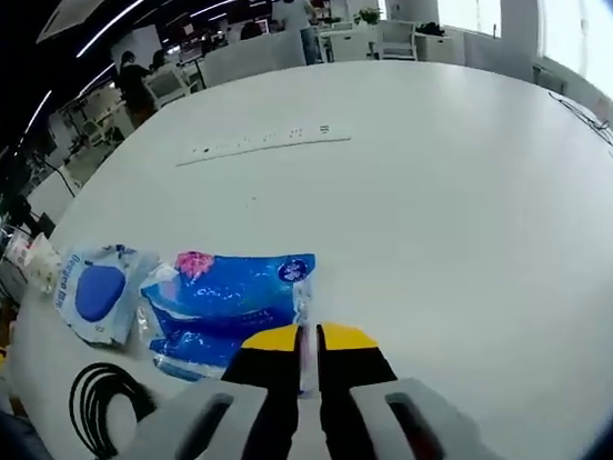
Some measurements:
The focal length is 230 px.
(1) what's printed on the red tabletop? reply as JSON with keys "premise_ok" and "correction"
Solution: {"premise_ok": false, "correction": "the tabletop is white, not red"}
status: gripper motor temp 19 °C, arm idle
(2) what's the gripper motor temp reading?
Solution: 19 °C
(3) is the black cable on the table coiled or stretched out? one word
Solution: Coiled
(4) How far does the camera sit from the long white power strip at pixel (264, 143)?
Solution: 0.336 m
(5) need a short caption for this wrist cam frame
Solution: Gripper over packets on a white table
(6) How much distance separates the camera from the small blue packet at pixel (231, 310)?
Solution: 0.147 m
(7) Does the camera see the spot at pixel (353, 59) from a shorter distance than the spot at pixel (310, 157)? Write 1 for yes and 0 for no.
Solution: 0
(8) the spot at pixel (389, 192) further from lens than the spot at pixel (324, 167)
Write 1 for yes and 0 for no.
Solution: 0
